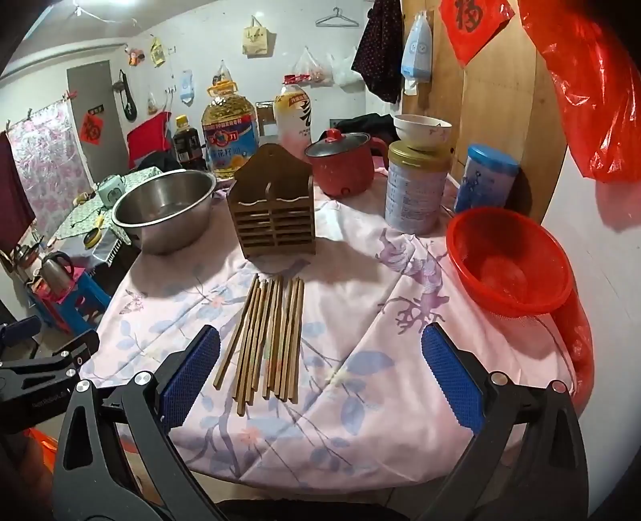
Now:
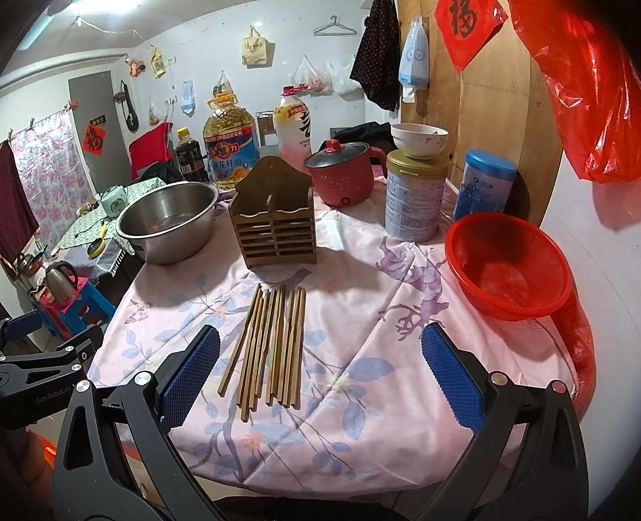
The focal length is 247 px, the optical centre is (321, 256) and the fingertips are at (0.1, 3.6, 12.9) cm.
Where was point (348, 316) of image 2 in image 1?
[347, 307]
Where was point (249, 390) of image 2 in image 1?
[246, 383]
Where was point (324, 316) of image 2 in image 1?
[323, 307]
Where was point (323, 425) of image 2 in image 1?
[321, 419]
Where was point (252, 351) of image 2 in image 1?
[249, 343]
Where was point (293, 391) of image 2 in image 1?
[290, 385]
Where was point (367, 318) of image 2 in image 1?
[367, 310]
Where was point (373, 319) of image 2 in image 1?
[373, 311]
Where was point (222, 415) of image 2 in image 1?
[218, 408]
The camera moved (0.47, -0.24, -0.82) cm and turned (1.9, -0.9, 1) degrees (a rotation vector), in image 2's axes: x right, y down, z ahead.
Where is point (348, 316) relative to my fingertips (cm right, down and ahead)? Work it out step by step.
Same point in image 1: (347, 307)
Lens distortion: small
Without the rotation = (347, 307) rotated by (-1.9, 0.9, -1) degrees = (352, 315)
Disparity in x = 352 - 348 = 4 px, too small to triangulate
Depth ~ 37.6 cm
Right of the camera ~ 4.2 cm
Down from the camera ~ 9.3 cm
From the fingertips = (right, down, depth) - fingertips = (4.2, 9.3, 37.6) - (0.1, 3.6, 12.9) = (4.1, 5.7, 24.7) cm
Between the fingers? no
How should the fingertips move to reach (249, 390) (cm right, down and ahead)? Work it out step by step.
Same point in image 1: (246, 383)
Lens distortion: too large to triangulate
Depth ~ 28.5 cm
Right of the camera ~ -9.5 cm
Down from the camera ~ 17.9 cm
From the fingertips = (right, down, depth) - fingertips = (-9.5, 17.9, 28.5) - (0.1, 3.6, 12.9) = (-9.6, 14.3, 15.6) cm
Between the fingers? no
